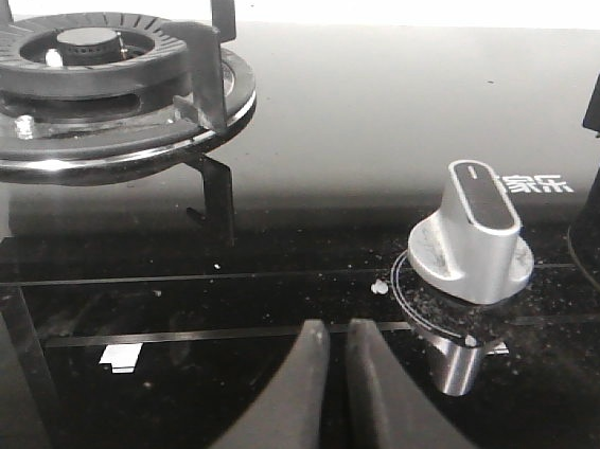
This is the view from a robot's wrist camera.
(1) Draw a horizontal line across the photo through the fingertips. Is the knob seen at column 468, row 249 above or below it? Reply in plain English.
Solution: The knob seen at column 468, row 249 appears above the fingertips in the photo.
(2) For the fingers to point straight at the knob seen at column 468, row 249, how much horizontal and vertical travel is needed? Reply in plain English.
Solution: The lateral and vertical move bringing the gripper in line with the knob seen at column 468, row 249 is 4.1 cm to the right and 0.2 cm up.
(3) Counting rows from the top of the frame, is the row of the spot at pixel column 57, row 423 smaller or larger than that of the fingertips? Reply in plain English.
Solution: The row number is larger for the spot at pixel column 57, row 423.
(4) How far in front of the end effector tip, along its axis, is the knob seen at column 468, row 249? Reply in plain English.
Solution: To be level with the knob seen at column 468, row 249, the gripper must still advance 5.2 cm.
